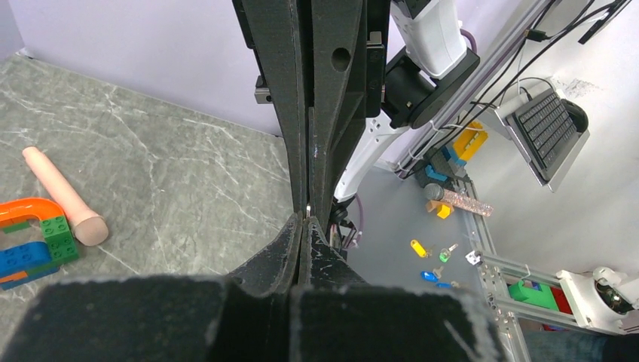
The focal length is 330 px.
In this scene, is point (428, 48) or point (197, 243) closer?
point (428, 48)

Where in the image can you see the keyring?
[308, 209]

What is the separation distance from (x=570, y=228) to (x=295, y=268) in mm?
1834

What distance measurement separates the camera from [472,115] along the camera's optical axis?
80.6 cm

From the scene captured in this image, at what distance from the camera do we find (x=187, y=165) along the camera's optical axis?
0.723 metres

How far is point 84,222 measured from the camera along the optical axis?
52.8 cm

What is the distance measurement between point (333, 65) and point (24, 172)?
0.704 m

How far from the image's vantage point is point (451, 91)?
0.453 m

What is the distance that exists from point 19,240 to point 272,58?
61.3 cm

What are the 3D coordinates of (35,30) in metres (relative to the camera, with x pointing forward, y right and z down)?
(0.735, -0.645, -0.348)

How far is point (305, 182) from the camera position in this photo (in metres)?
0.151

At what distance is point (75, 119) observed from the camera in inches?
27.21

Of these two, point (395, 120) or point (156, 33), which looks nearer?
point (395, 120)

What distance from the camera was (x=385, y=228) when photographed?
0.819m

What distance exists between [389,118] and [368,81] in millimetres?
328

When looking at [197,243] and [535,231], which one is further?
[535,231]

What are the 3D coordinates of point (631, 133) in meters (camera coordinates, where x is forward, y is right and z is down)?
(1.067, 1.036, -0.163)

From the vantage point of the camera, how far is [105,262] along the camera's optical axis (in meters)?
0.545
